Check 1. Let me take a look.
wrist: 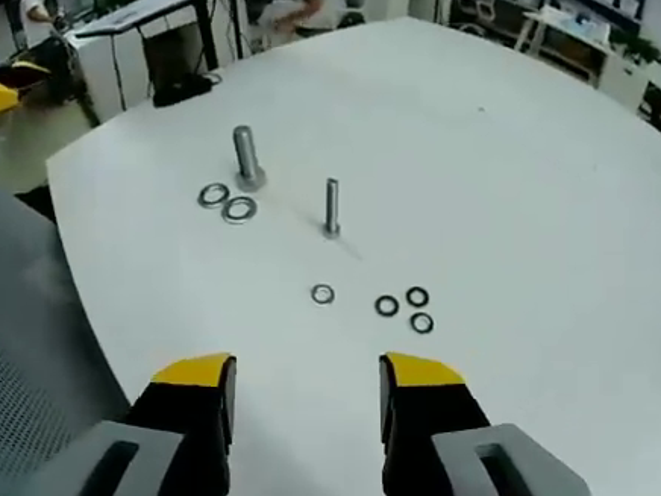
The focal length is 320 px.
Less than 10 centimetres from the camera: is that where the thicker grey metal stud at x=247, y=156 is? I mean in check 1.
no
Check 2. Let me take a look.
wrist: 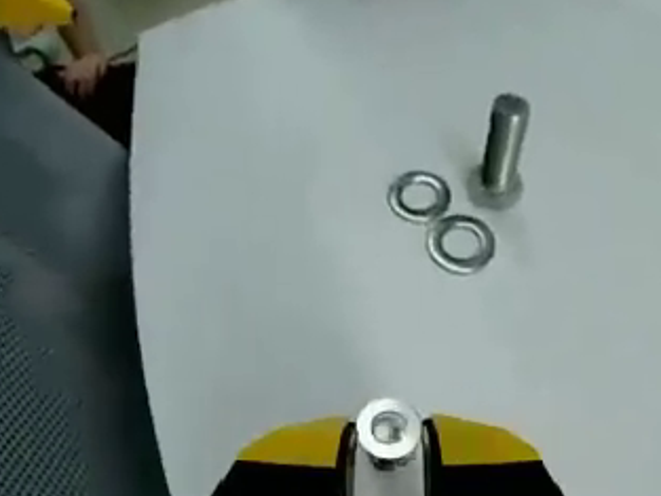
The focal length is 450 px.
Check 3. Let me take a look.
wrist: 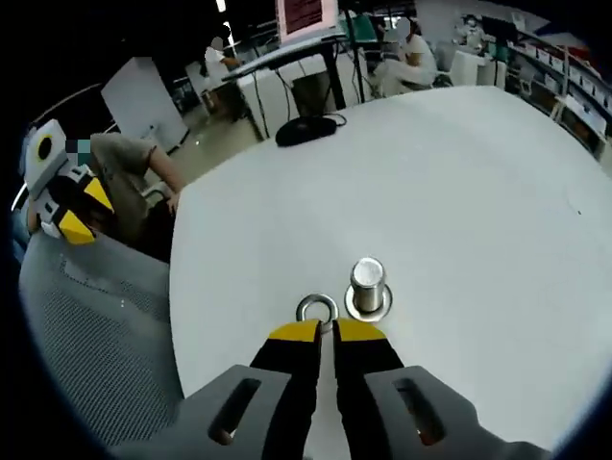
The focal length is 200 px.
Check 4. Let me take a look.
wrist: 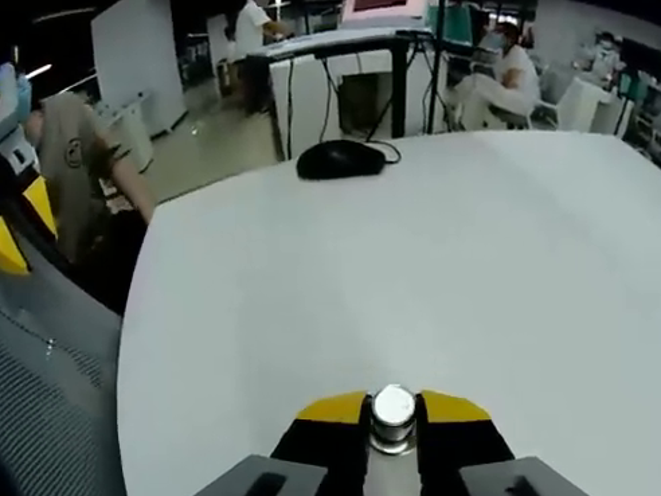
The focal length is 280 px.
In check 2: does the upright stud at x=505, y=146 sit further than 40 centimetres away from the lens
no
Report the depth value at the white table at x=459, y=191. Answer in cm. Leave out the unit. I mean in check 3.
18.9
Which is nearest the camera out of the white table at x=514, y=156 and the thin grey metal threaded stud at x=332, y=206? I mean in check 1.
thin grey metal threaded stud
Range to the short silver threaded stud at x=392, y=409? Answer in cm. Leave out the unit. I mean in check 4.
9.5
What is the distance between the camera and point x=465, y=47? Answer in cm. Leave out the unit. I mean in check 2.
33.7
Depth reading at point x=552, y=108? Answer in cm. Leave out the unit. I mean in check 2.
28.6
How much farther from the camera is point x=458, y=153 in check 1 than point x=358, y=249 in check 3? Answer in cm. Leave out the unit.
19.2
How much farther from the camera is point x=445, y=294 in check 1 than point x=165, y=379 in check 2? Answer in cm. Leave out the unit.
3.8
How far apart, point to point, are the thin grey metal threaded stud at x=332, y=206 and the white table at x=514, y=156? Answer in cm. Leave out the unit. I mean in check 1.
29.6
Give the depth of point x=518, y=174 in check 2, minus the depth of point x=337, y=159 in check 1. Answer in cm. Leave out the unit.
-12.2
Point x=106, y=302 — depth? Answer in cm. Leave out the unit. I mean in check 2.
26.1
